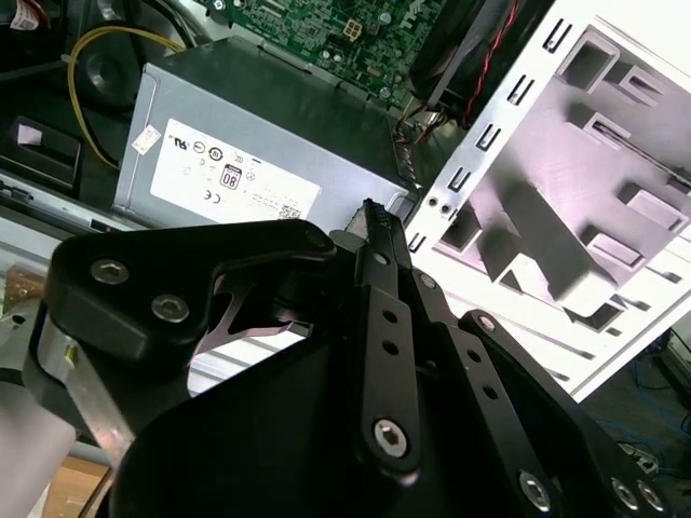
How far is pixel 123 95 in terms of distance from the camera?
338 mm

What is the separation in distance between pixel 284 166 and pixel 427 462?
0.534 ft

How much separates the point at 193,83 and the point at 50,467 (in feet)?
1.330

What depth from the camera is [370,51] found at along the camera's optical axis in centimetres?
30.6

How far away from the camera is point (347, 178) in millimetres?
209

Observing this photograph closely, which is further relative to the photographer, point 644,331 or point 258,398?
point 644,331

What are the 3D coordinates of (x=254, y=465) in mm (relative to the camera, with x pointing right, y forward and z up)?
(-12, 59, -29)

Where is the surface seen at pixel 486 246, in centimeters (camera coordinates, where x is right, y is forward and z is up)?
(13.4, 40.1, 0.9)

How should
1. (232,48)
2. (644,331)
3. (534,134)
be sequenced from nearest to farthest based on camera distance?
(232,48), (534,134), (644,331)

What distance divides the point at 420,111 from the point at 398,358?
0.232 meters

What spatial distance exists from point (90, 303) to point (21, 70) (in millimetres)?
302

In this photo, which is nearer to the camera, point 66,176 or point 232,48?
point 66,176

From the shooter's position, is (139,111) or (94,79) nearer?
(139,111)

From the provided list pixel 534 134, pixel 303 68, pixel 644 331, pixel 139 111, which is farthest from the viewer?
pixel 644 331

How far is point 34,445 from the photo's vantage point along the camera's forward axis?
1.282 feet

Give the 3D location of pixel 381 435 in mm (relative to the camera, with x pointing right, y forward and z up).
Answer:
(6, 63, -26)

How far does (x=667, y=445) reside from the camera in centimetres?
184.7

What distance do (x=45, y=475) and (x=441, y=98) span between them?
0.474m

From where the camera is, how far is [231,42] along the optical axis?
290 millimetres

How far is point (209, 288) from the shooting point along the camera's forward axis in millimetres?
82

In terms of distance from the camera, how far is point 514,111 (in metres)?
0.175

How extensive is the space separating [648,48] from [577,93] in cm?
5.4

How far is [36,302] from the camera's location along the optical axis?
0.448 m
